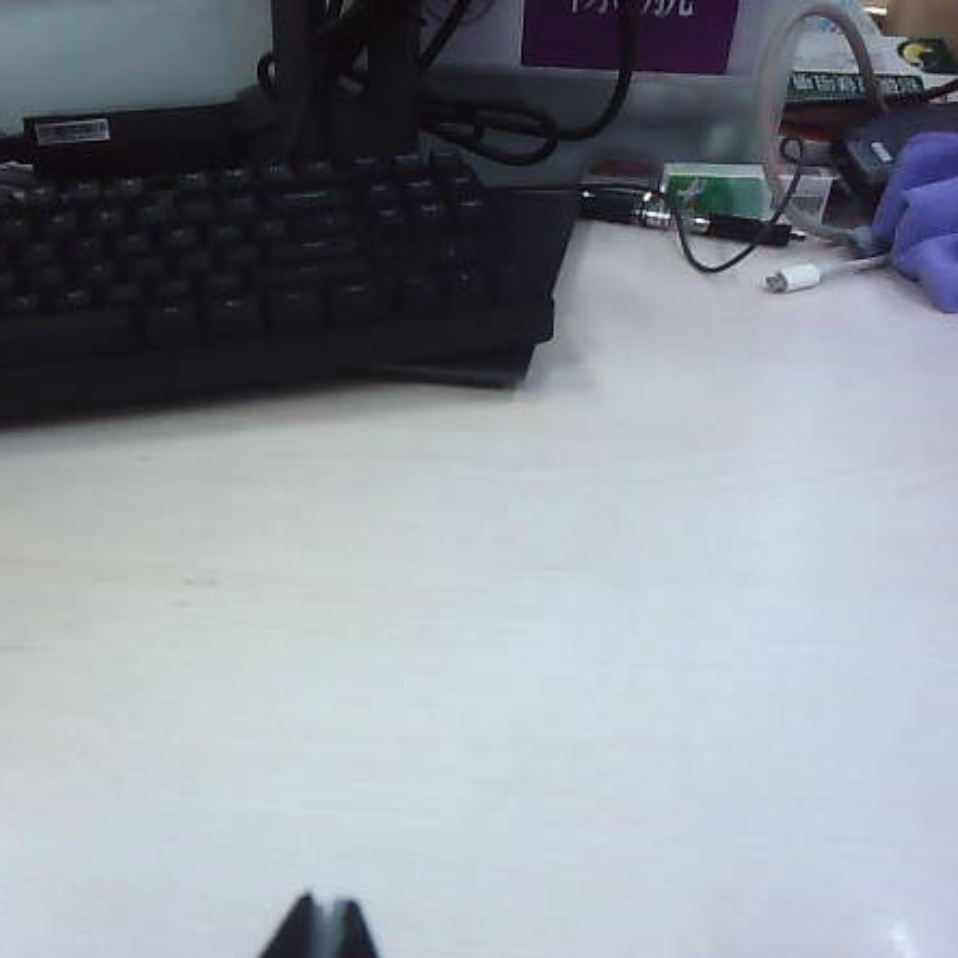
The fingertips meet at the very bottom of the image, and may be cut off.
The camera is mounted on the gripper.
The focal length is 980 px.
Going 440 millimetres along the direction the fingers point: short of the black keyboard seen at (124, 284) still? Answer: no
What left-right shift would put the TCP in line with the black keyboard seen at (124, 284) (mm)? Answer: left 112 millimetres
